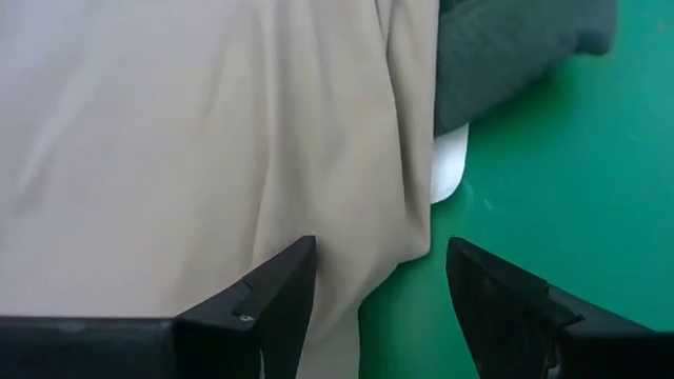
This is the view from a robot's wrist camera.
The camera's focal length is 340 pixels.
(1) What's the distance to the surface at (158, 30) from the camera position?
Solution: Roughly 17.6 cm.
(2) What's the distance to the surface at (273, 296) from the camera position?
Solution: Roughly 6.6 cm.
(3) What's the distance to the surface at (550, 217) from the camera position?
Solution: Roughly 12.2 cm.
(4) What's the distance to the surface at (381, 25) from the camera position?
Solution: Roughly 13.8 cm.
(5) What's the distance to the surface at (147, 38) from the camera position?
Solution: Roughly 17.6 cm.
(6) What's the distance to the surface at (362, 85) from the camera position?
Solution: Roughly 13.3 cm.
